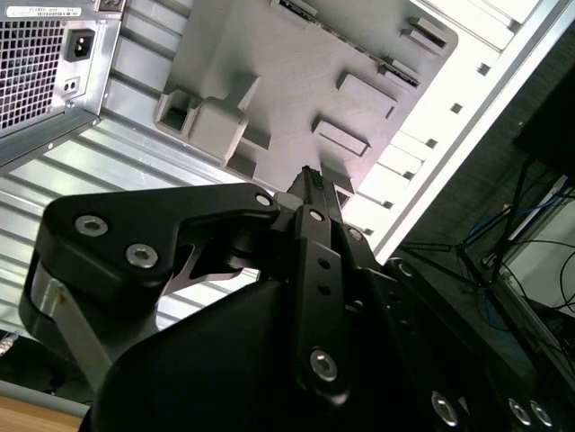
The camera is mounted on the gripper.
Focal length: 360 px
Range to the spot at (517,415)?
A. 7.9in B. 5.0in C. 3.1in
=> C.
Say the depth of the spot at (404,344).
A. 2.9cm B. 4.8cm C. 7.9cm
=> C.
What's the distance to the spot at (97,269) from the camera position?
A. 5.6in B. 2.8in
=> B.
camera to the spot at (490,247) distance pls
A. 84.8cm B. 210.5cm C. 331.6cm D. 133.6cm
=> D.
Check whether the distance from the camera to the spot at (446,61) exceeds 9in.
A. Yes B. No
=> A.
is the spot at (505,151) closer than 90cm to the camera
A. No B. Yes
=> A.
